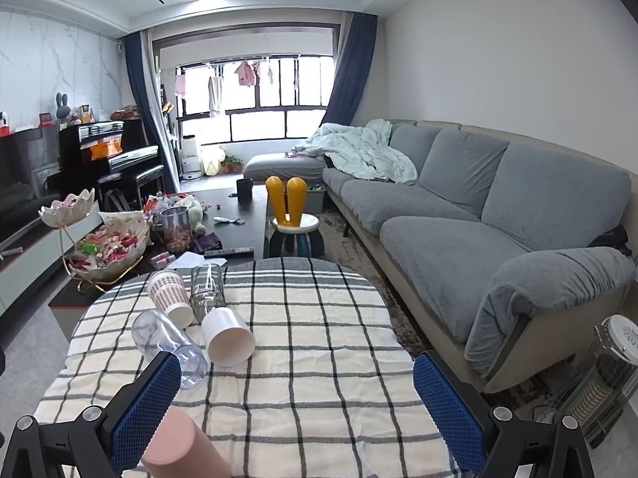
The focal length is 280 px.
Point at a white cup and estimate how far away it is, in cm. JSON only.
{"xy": [229, 336], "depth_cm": 35.1}
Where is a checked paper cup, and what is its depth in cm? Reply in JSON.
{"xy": [169, 295], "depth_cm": 42.6}
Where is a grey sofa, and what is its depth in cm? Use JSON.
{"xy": [476, 215], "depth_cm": 129.3}
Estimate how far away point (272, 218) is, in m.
1.526
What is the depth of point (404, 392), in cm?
32.3
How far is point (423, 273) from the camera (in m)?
0.837
